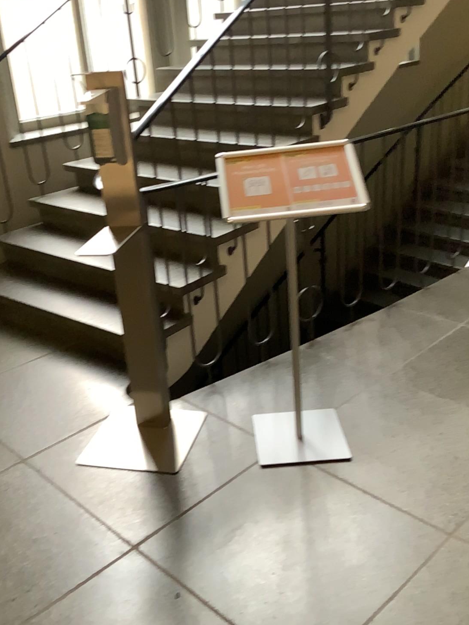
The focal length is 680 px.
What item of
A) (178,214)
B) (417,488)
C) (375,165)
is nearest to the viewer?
(417,488)

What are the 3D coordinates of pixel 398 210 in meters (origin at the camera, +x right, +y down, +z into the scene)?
(0.87, -0.54, 3.63)

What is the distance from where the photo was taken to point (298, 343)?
3.27 m

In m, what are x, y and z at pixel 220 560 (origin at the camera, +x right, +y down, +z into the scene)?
(-0.04, 0.73, 2.05)

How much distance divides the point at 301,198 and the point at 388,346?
1.30m

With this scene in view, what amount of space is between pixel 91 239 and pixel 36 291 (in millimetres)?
426

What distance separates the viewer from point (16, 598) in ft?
6.41

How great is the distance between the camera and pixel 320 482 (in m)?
2.36

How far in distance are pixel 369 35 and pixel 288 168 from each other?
2.59 m

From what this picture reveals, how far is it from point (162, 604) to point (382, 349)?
1.71m

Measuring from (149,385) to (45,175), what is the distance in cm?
270

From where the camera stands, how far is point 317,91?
155 inches

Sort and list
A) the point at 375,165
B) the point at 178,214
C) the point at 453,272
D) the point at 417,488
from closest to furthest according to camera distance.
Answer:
the point at 417,488
the point at 375,165
the point at 178,214
the point at 453,272

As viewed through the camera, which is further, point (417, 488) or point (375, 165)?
point (375, 165)

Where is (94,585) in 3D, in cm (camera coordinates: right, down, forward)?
(-40, 79, 198)

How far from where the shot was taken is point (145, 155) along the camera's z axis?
4271mm

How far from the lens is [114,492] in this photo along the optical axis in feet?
7.77

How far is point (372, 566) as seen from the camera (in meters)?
1.99

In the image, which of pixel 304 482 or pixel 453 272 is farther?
pixel 453 272

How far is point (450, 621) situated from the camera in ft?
5.90

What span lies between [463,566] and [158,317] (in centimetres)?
154

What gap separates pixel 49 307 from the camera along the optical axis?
3521 millimetres
